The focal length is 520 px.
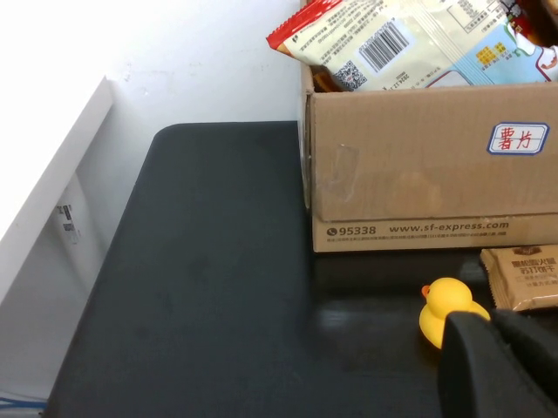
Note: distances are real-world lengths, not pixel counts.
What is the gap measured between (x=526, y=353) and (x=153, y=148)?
0.537 m

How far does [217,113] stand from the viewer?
2.200 ft

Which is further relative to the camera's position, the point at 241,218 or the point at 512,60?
the point at 241,218

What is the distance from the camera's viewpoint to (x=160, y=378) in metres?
0.356

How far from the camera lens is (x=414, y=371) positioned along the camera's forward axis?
348 mm

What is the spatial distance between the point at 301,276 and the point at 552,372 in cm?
33.6

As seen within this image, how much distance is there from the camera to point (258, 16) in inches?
23.23

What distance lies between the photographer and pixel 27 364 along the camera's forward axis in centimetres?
82.7

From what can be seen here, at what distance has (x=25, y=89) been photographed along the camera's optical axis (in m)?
0.660

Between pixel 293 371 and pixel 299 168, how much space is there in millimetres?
244

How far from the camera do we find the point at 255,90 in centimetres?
64.7

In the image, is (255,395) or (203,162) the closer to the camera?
(255,395)

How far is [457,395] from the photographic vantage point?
0.100 meters

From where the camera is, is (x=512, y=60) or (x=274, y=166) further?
(x=274, y=166)

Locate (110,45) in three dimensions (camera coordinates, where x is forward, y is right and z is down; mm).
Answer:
(627, -195, -202)

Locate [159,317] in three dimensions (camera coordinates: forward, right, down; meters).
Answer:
(0.397, -0.087, 0.076)

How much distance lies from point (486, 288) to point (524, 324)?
0.323 meters
